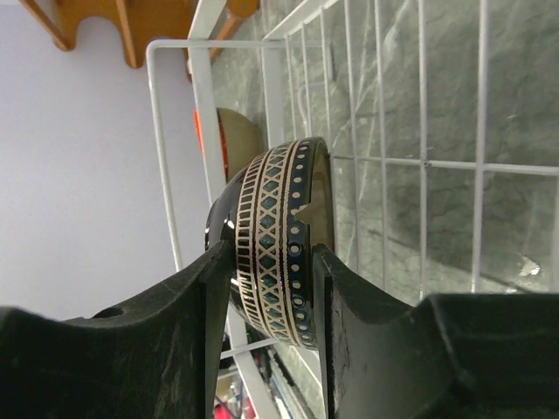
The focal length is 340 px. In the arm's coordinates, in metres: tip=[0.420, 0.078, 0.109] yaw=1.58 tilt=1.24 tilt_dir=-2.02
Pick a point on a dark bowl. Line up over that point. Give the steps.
Dark bowl: pixel (272, 209)
Going straight down, the gripper lands at: (278, 245)
Offset right in the picture ≈ -0.004 m
Offset up in the picture ≈ 0.017 m
Picture right, in the arm's axes = (cos(yaw), sin(yaw)) = (cos(1.58), sin(1.58)) = (-0.009, 1.000)
Picture up, in the arm's axes = (-sin(yaw), cos(yaw)) = (-1.000, -0.009)
Move = offset right × picture right + offset up × picture up = -0.004 × (-0.009, 1.000) + 0.017 × (-1.000, -0.009) = (-0.017, -0.004) m
Target = tip + move = (0.420, 0.078) + (-0.017, -0.004) = (0.403, 0.074) m
Length of the move = √((-0.017)² + (-0.004)²) = 0.017 m
Lined up already (within 0.02 m)? 0.017 < 0.02, so yes
